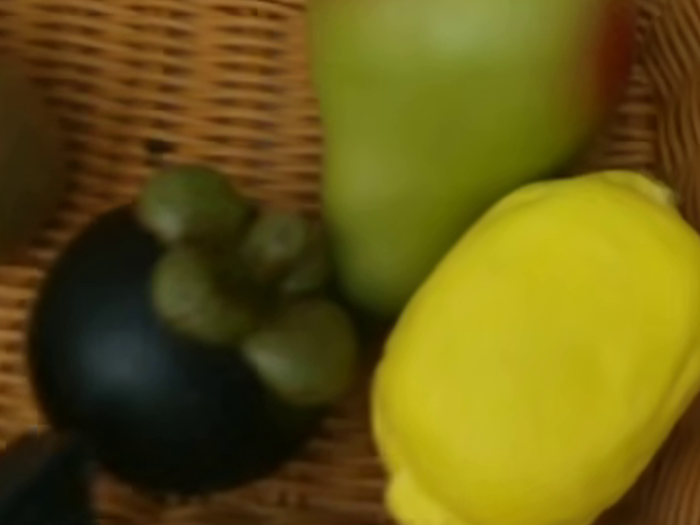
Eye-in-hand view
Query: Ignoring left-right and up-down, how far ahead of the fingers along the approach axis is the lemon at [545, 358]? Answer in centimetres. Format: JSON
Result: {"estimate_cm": 10.3}
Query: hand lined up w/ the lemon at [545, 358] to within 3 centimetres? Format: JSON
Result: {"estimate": false}
